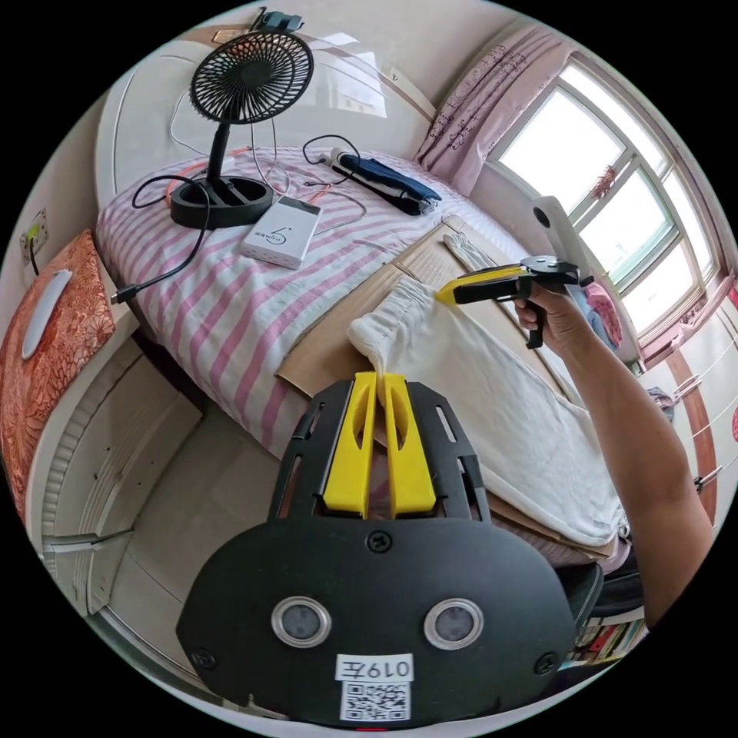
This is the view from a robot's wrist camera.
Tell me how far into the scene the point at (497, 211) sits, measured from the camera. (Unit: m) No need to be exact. roughly 1.72 m
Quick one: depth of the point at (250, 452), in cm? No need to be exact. roughly 78 cm
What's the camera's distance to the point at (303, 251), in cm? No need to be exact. roughly 32 cm
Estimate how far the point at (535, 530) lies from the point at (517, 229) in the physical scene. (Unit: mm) roughly 2783 mm
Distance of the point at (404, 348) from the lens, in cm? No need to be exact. roughly 29 cm
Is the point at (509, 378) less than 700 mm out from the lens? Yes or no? yes
